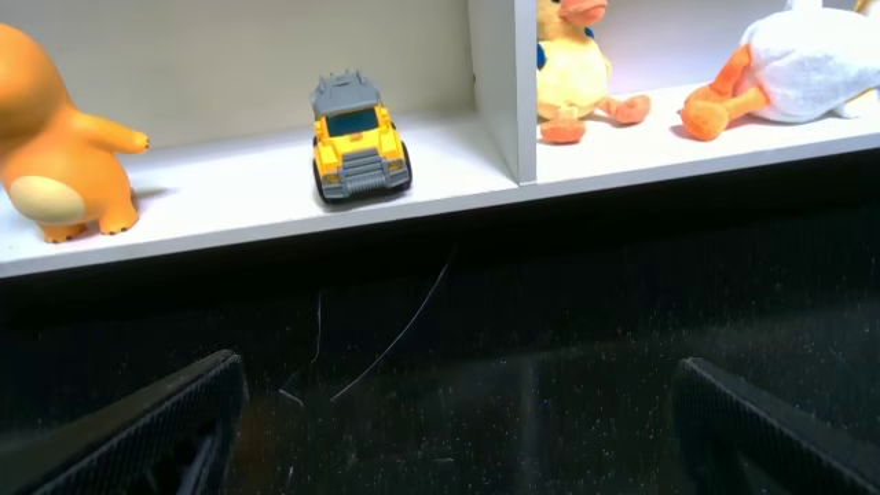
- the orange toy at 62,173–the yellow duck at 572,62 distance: 14.1 inches.
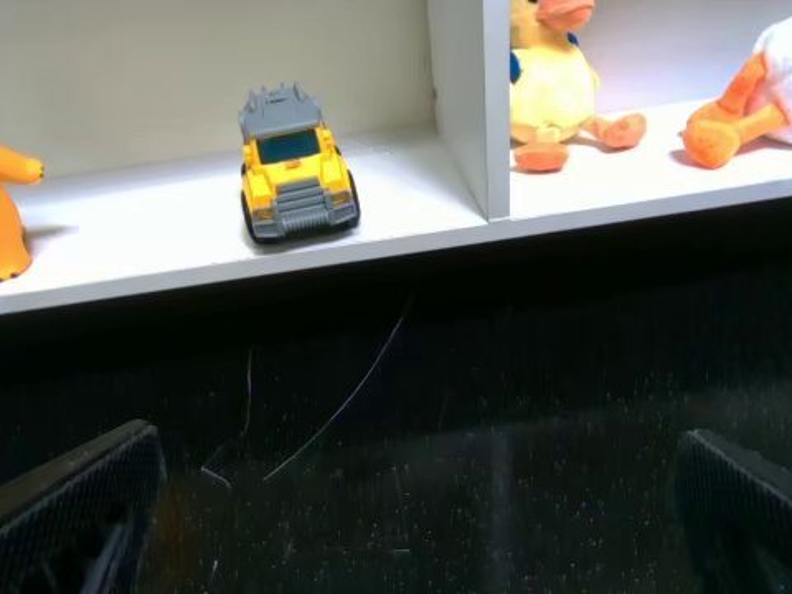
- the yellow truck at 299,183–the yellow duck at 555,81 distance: 7.1 inches.
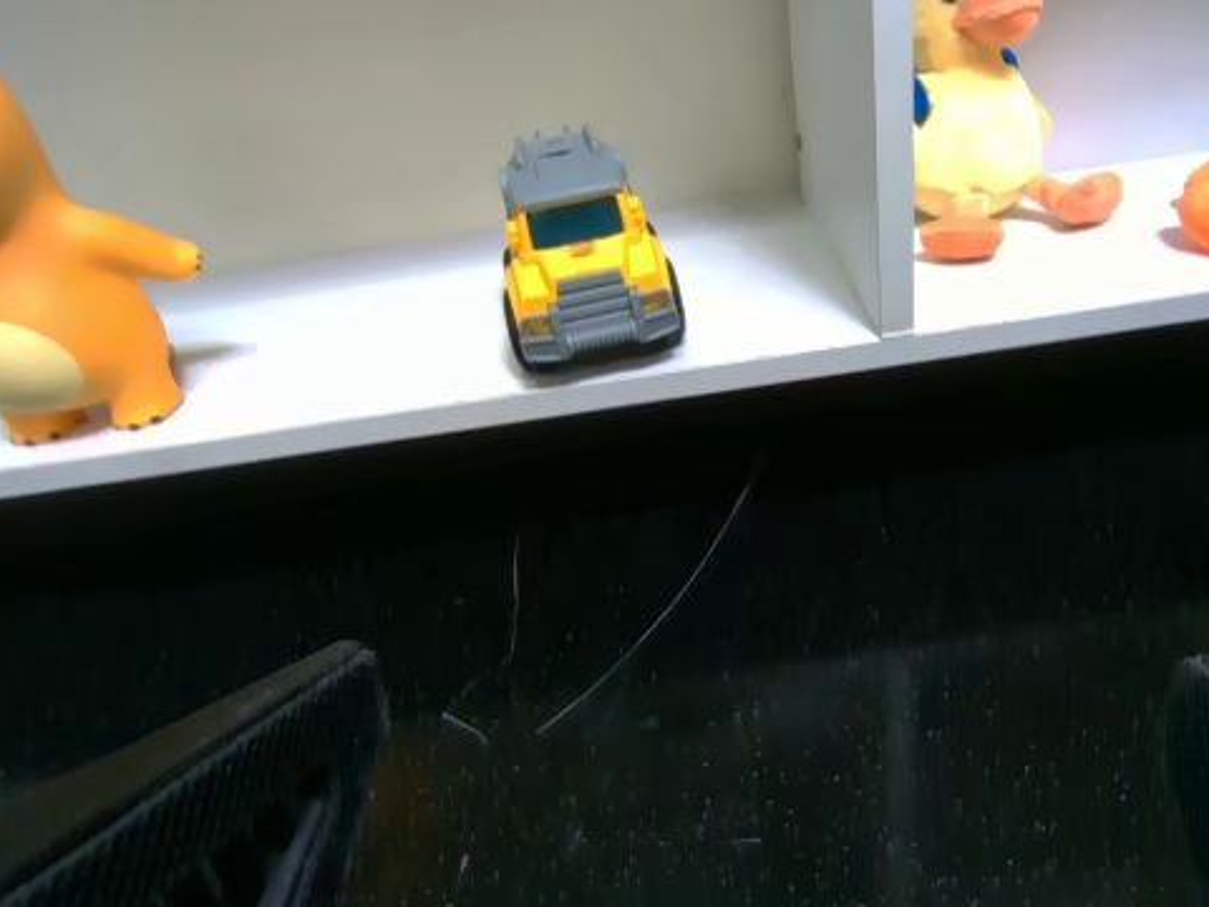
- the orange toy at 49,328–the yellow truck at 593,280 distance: 7.4 inches.
